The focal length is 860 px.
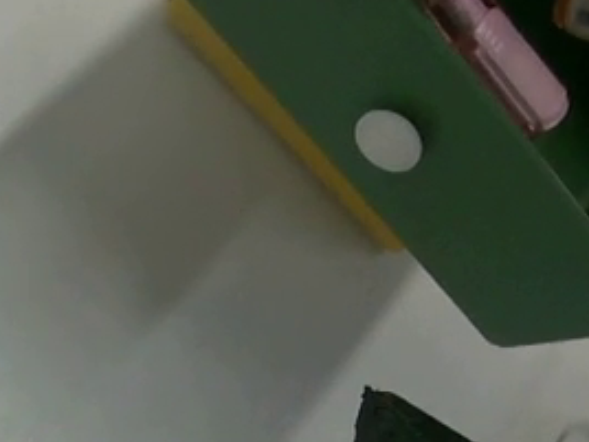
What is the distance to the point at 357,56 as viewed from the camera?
0.265 meters

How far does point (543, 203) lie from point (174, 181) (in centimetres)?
21.6

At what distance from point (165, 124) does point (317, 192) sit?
0.095 m

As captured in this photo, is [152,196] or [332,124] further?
[152,196]

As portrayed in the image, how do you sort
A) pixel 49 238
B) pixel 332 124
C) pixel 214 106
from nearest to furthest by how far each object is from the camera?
pixel 332 124 → pixel 49 238 → pixel 214 106

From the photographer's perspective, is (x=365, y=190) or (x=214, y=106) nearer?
(x=365, y=190)

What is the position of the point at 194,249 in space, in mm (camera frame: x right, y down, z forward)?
(-51, 14, 429)

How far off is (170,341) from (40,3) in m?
0.179

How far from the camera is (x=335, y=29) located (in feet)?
0.862

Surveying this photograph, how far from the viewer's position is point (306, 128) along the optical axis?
0.960 ft

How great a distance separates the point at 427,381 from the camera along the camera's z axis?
19.26 inches

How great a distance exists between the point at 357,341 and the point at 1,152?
0.211 meters

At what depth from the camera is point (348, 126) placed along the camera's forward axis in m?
0.283

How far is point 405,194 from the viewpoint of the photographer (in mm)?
290

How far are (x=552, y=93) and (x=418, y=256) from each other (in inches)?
3.54

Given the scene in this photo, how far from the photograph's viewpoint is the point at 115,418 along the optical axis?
378 millimetres

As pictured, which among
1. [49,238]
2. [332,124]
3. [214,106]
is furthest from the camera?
[214,106]

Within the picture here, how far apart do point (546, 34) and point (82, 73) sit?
0.211 metres

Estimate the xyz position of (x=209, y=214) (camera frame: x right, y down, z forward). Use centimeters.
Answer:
(-4.4, -0.3, 44.1)

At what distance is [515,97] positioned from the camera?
0.343 m

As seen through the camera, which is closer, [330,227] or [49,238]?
[49,238]

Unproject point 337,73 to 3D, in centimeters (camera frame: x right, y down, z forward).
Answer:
(1.2, -4.4, 27.2)

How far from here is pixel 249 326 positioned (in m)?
0.434
